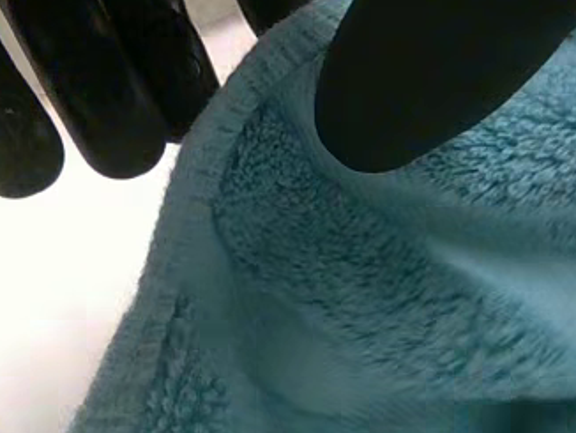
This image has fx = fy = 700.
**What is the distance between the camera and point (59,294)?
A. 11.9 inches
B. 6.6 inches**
A

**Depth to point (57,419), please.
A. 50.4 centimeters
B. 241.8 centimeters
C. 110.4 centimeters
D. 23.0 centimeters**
D

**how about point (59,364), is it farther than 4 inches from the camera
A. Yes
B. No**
A

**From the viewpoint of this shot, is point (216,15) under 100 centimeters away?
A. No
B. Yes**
B

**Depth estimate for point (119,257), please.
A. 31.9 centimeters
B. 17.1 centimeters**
A

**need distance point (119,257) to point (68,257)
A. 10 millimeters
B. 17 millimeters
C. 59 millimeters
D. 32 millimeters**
D

